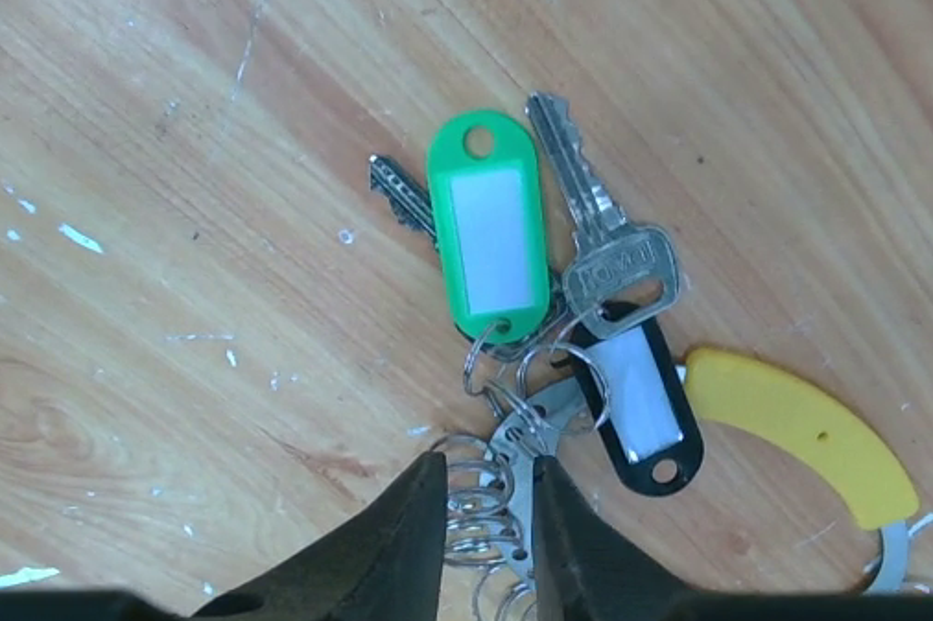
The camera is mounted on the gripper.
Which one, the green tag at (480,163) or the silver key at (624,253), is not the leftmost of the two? the silver key
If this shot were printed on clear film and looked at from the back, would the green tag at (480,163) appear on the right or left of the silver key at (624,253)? right
